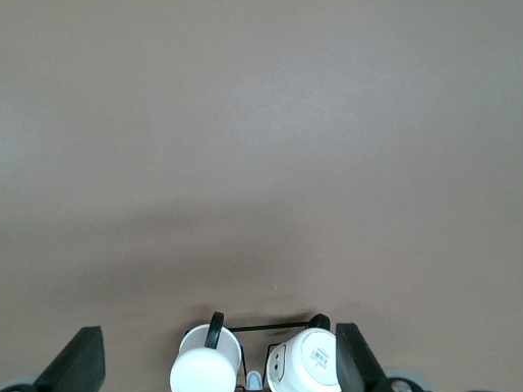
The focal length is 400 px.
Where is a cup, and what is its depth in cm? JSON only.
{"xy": [207, 365], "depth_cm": 50.7}
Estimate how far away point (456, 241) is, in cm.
63.1
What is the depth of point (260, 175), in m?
0.626
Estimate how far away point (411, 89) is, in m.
0.607
